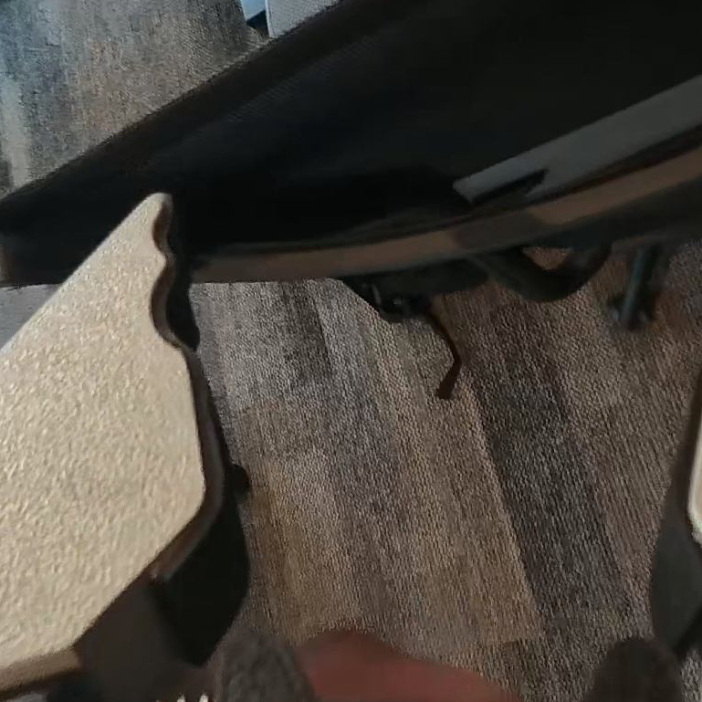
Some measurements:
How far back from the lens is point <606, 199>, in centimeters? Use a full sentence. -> The camera depth at point <606, 199> is 19.9 centimetres.
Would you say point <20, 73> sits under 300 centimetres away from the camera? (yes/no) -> Yes
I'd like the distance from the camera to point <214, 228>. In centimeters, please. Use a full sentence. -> The depth of point <214, 228> is 27.0 centimetres.
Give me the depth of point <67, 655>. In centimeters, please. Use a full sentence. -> From the viewpoint of this photo, point <67, 655> is 6.8 centimetres away.
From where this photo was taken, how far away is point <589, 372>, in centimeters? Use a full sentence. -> From where the picture was taken, point <589, 372> is about 110.3 centimetres away.
